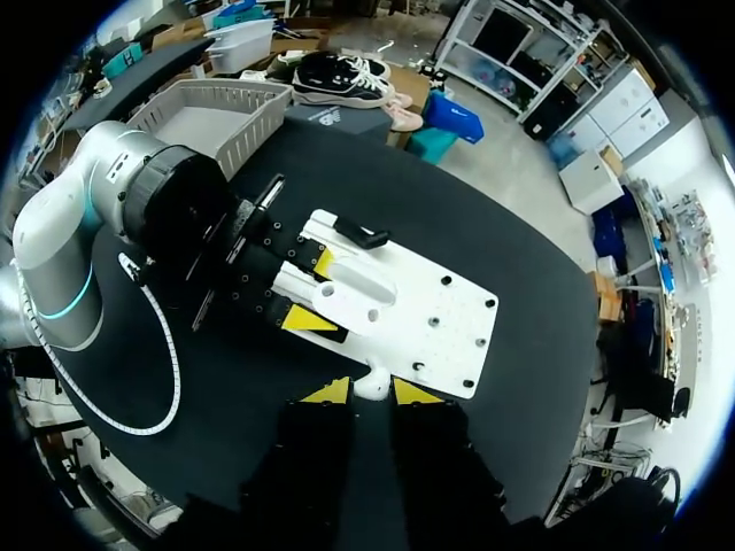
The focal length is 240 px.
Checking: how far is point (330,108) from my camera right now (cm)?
Roughly 53.3 centimetres.
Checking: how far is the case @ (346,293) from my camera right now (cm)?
Roughly 15.8 centimetres.
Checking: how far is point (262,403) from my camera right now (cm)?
Roughly 24.3 centimetres.
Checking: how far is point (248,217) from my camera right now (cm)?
Roughly 15.2 centimetres.
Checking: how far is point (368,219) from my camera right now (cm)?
Roughly 33.0 centimetres.
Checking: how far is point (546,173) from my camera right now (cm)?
Roughly 181.9 centimetres.
